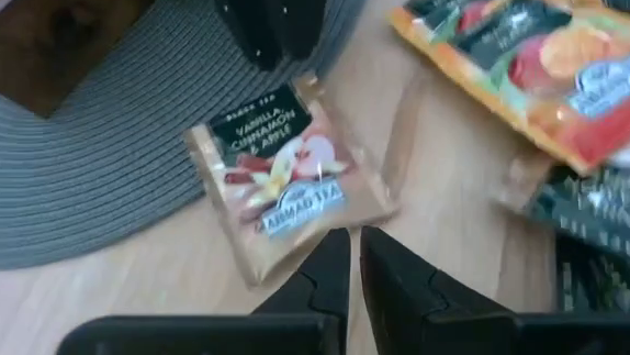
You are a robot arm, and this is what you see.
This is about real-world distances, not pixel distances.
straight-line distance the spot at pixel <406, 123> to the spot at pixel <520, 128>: 4 centimeters
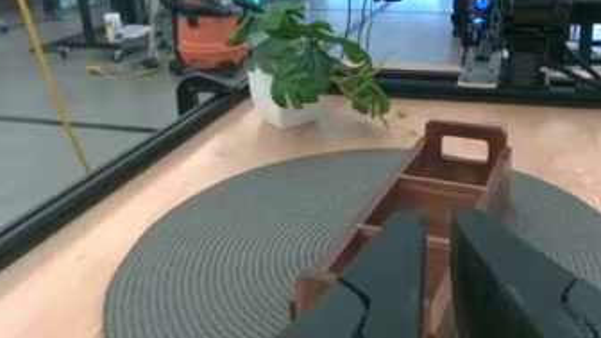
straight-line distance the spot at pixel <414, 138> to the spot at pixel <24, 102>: 313 centimeters
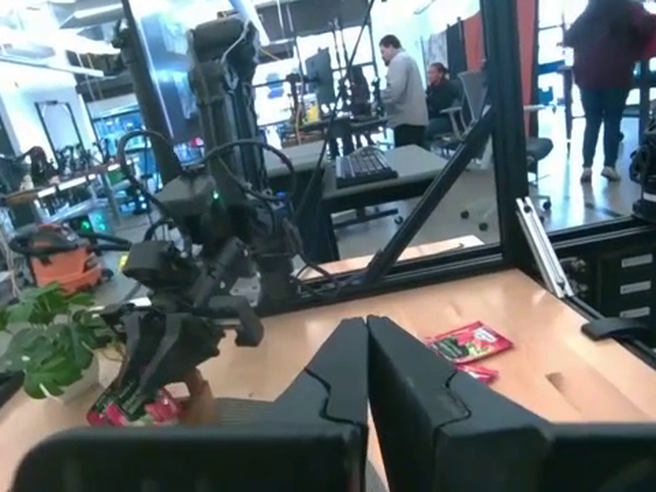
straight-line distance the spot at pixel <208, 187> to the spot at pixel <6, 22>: 517 centimeters
